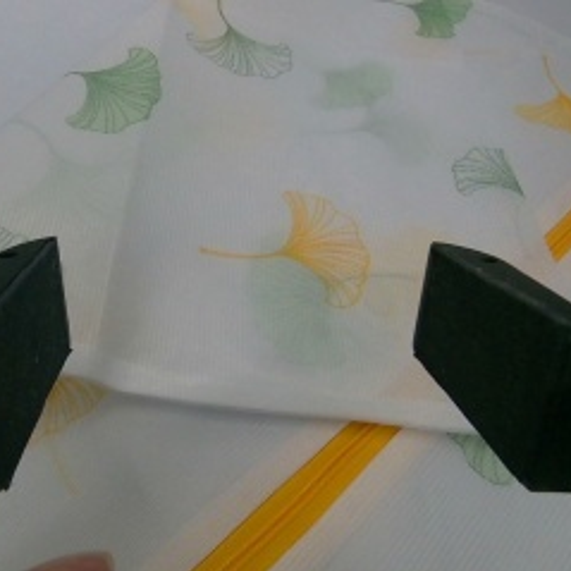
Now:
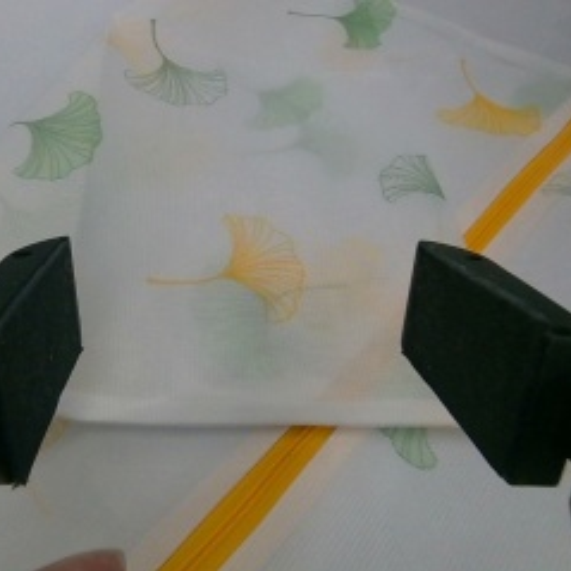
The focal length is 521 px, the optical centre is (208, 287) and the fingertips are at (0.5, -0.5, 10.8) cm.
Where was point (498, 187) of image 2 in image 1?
out of view
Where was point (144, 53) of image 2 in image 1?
[208, 18]
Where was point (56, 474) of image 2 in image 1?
[88, 449]
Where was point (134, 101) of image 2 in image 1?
[196, 65]
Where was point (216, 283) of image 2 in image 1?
[273, 260]
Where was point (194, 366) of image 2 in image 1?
[246, 346]
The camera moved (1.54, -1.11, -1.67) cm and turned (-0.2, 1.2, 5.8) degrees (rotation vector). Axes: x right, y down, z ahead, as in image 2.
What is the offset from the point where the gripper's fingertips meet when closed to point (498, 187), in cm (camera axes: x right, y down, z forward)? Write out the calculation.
In image 1: out of view, so can't triangulate
Depth ~ 24.0 cm
Right of the camera = (x - centre x) * depth / focal length = (498 - 208) * 24.0 / 521 = 13.4 cm
Down from the camera = (y - centre y) * depth / focal length = (187 - 287) * 24.0 / 521 = -4.6 cm
Offset = (right, down, depth) - fingertips = (13.4, -4.6, 24.0) - (0.5, -0.5, 10.8) = (12.9, -4.1, 13.2) cm
Would closing now pinch that exact spot? no
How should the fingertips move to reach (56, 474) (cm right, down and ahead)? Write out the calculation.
In image 1: (88, 449)
Lens distortion: small
Corrected for the turn = (88, 449) rotated by (0.2, -1.2, -5.8) degrees = (94, 460)
Disparity in x = 94 - 56 = 38 px
Pixels from centre = 94 - 208 = -114 px
Depth = (focal length * move right - pixels from centre * move ahead) / disparity = (521 * 1.54 - (-114) * (-1.67)) / 38 = (802.34 - 190.38) / 38 = 611.96 / 38 = 16.1 cm
Right of the camera = (x - centre x) * depth / focal length = (56 - 208) * 16.1 / 521 = -4.7 cm
Down from the camera = (y - centre y) * depth / focal length = (474 - 287) * 16.1 / 521 = 5.8 cm
Offset = (right, down, depth) - fingertips = (-4.7, 5.8, 16.1) - (0.5, -0.5, 10.8) = (-5.2, 6.3, 5.3) cm
Would closing now pinch that exact spot? no
